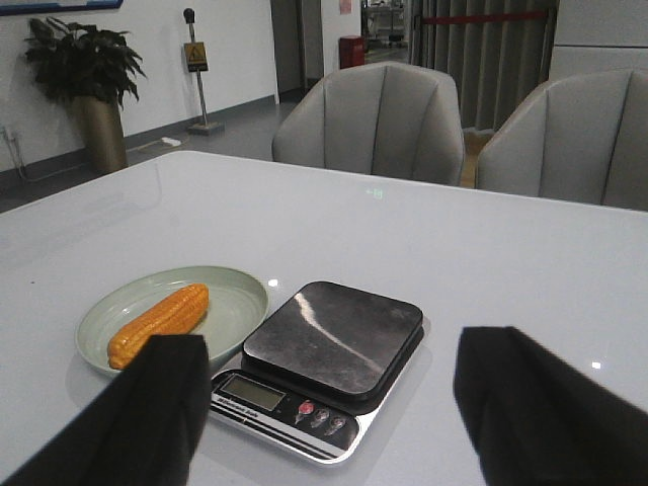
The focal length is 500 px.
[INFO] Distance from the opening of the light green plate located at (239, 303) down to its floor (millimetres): 22 mm
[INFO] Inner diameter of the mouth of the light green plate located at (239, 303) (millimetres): 183 mm
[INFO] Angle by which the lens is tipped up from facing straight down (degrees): 64°
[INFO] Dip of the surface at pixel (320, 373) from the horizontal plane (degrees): 1°
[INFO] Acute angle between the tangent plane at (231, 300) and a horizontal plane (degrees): 10°
